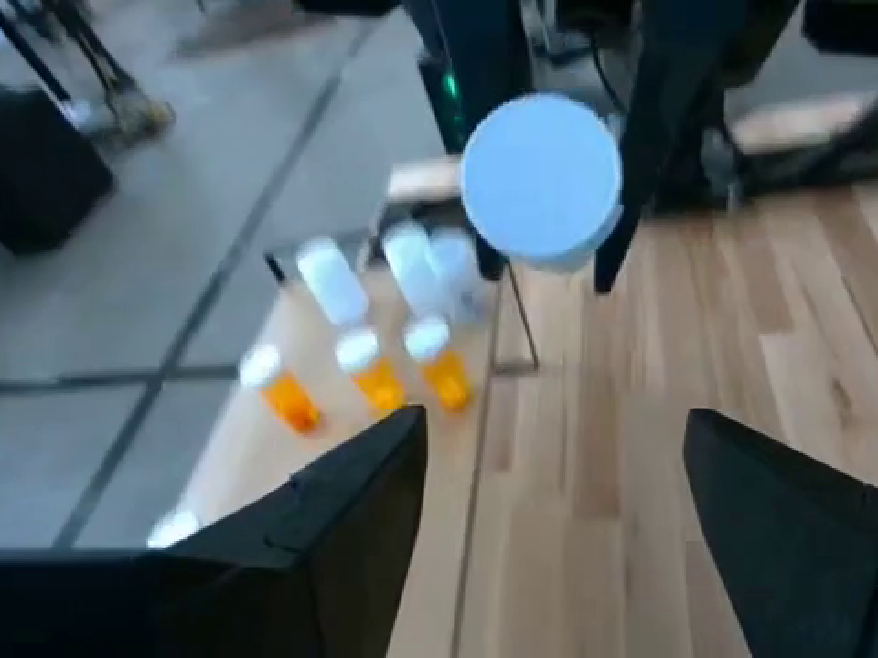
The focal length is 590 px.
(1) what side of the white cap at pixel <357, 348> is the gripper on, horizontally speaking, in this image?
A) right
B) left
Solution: A
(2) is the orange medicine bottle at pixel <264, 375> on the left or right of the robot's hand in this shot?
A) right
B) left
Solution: B
